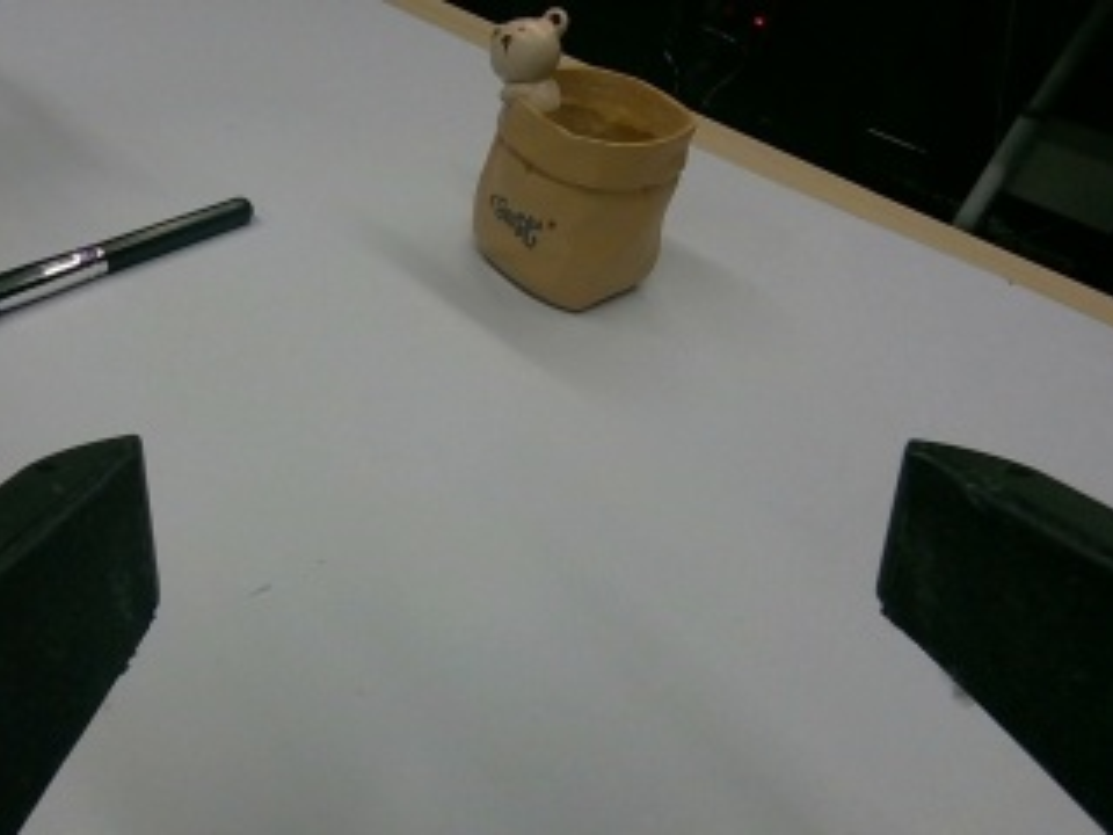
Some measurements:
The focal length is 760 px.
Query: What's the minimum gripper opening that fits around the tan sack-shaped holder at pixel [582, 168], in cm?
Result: 7.4 centimeters
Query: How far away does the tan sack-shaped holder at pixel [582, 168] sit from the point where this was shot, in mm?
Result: 280 millimeters
